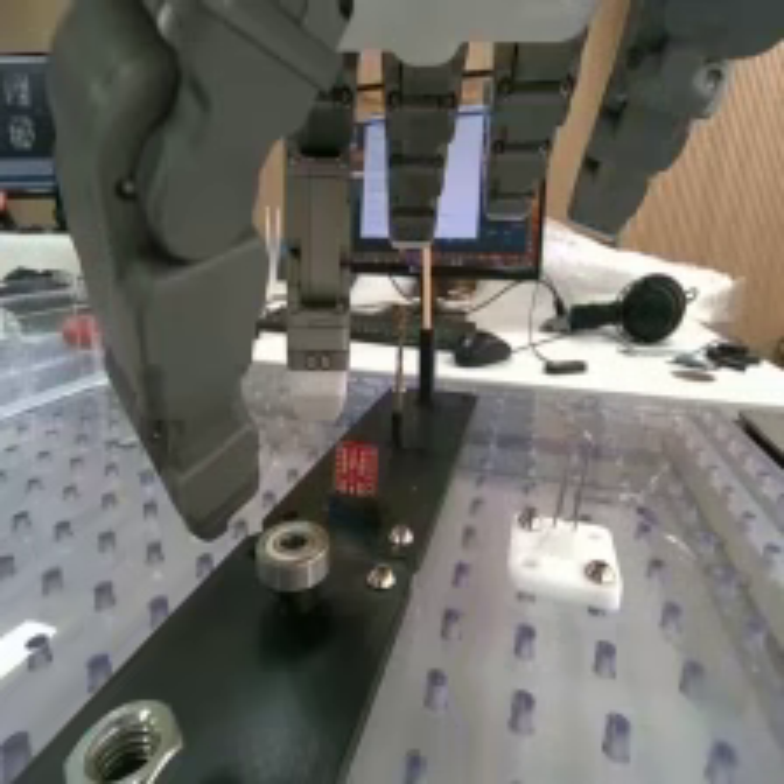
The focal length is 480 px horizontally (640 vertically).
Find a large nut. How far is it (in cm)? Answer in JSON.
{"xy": [127, 750], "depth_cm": 9.5}
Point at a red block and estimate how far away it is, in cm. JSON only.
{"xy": [358, 467], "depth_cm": 20.4}
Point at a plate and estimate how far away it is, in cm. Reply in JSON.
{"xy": [334, 656], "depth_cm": 13.5}
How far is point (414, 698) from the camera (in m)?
0.13
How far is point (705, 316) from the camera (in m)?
0.96
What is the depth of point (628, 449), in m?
0.29
